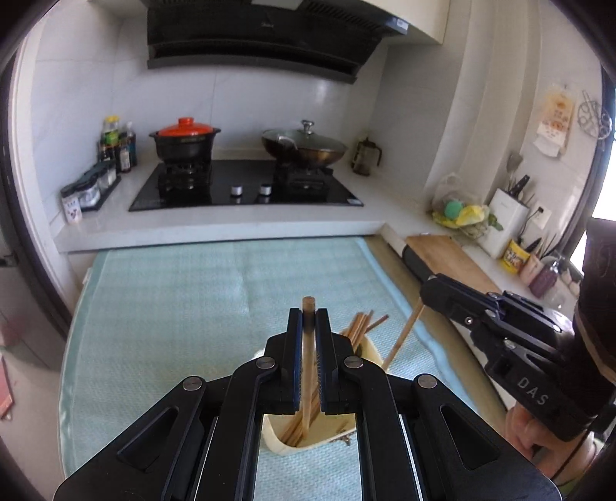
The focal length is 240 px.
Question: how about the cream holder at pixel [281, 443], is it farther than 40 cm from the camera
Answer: No

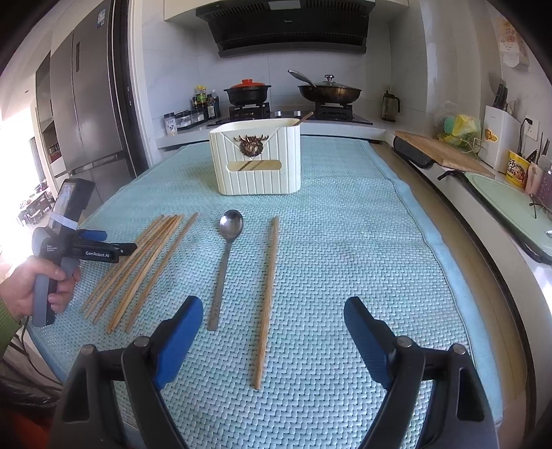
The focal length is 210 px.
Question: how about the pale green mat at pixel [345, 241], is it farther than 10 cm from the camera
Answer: Yes

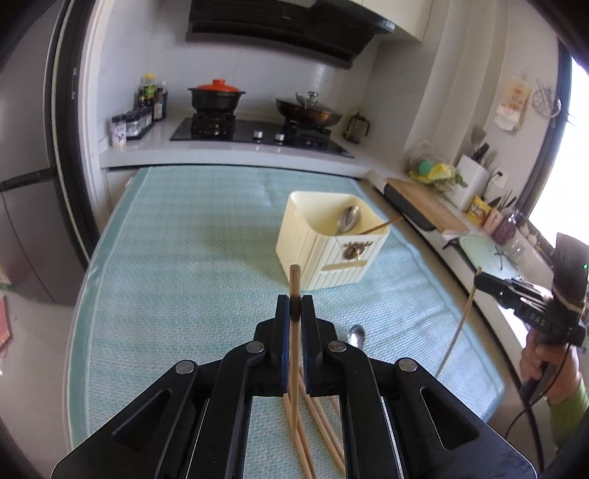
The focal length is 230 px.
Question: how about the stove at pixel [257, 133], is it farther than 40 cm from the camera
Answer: Yes

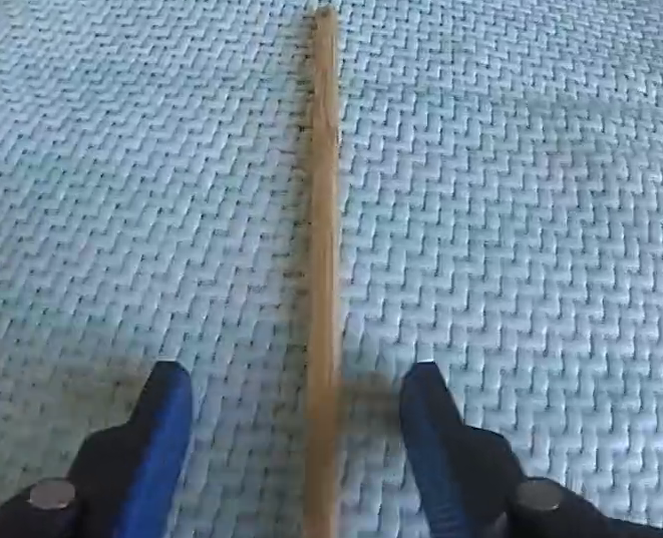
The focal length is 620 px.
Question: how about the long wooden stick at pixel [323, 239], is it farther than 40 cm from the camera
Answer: No

